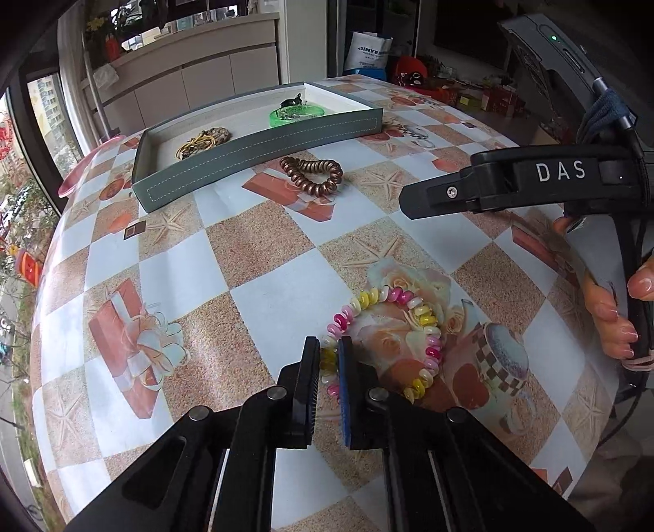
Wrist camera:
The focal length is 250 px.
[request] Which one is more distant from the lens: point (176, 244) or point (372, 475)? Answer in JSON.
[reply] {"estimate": "point (176, 244)"}
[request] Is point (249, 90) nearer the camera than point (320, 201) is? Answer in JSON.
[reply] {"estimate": false}
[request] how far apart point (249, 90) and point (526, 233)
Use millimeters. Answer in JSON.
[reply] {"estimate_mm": 1631}
